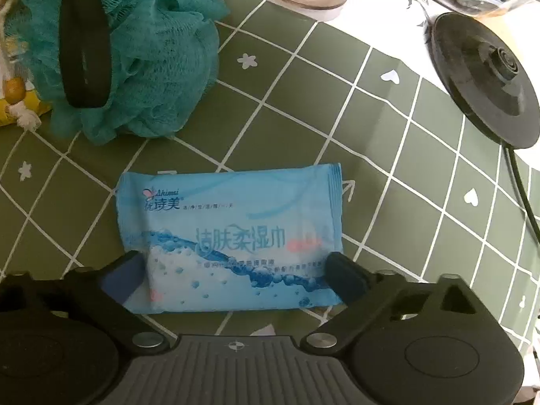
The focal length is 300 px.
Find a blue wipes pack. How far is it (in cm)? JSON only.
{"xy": [231, 240], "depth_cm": 14.0}
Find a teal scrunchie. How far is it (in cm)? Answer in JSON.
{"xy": [161, 2], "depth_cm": 10.4}
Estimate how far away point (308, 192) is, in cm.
15.1
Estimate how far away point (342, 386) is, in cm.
4.5
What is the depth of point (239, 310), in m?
0.135
